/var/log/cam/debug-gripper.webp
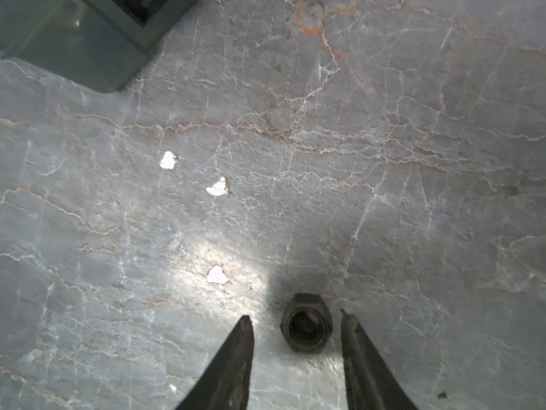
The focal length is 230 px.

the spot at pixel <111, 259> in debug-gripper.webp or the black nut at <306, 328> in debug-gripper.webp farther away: the spot at pixel <111, 259> in debug-gripper.webp
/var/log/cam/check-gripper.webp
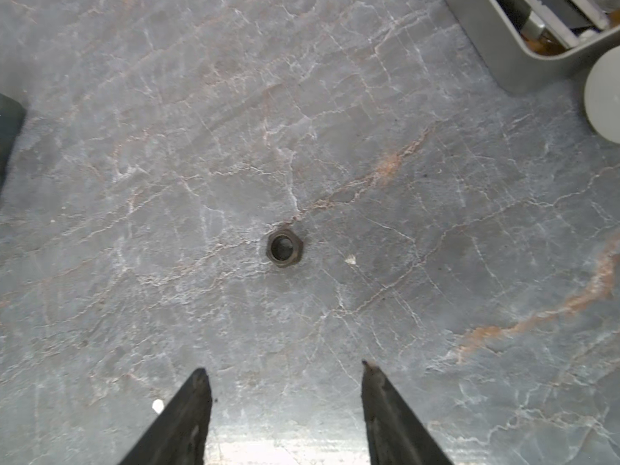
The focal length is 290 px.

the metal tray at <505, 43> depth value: 15.3cm
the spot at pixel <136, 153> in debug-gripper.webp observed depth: 12.7cm
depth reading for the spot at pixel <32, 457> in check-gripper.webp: 21.4cm
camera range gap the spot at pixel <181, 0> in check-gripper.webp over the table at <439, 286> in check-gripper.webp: 6.6cm
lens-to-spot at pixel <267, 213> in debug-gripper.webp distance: 11.4cm
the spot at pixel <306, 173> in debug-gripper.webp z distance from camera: 11.0cm
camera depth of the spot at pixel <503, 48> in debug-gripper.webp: 9.0cm
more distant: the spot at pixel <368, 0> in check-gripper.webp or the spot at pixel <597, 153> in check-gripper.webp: the spot at pixel <368, 0> in check-gripper.webp
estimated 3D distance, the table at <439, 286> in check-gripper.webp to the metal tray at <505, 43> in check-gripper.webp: 12.2cm
